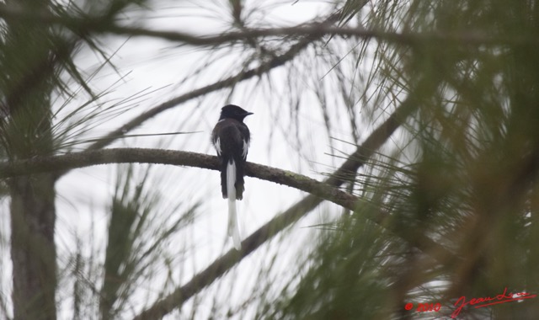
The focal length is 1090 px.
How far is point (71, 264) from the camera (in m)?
1.169
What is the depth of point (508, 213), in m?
0.895
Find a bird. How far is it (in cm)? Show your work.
Pixel: (232, 160)
Edge pixels: (230, 104), (237, 249)
Apparent size = sqrt((237 - 230)^2 + (249 - 104)^2) = 145 px
Actual size ≈ 22.0 cm
Depth = focal length * actual size / apparent size = 1090 * 22.0 / 145 = 165.4 cm
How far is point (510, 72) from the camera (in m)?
0.884
